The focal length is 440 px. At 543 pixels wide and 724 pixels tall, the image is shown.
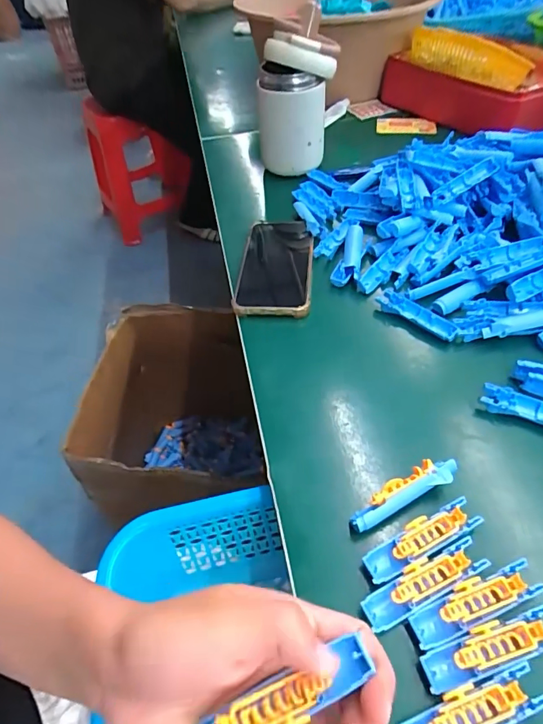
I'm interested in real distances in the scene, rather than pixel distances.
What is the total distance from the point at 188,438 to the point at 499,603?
0.93m

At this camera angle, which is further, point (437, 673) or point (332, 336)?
point (332, 336)

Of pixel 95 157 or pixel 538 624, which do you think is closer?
pixel 538 624

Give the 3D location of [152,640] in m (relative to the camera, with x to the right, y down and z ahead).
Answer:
(-0.049, 0.115, 0.182)

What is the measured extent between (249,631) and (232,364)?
0.80 m

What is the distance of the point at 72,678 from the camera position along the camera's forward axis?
0.669 feet

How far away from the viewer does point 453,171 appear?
0.51m

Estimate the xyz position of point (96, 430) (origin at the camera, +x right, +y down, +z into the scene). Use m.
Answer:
(-0.440, 0.173, 1.113)

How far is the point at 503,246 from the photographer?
42.0 cm

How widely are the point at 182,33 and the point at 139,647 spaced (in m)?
2.19

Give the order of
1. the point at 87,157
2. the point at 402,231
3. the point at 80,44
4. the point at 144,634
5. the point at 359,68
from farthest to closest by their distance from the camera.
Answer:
1. the point at 87,157
2. the point at 80,44
3. the point at 359,68
4. the point at 402,231
5. the point at 144,634

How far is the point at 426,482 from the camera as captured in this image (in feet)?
0.93

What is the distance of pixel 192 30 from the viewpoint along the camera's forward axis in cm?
171.6

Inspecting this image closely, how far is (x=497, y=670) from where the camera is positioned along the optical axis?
0.22 m

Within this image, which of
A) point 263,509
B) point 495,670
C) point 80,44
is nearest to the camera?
point 495,670

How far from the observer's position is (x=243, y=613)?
18.3cm

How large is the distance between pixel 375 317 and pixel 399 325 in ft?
0.08

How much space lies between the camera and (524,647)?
227 millimetres

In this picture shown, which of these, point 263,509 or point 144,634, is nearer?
point 144,634

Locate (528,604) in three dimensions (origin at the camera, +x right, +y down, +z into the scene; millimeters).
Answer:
(139, 131, 239)

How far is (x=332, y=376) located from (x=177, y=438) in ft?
2.63

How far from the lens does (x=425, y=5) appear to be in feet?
2.38

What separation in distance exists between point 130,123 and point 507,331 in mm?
1756
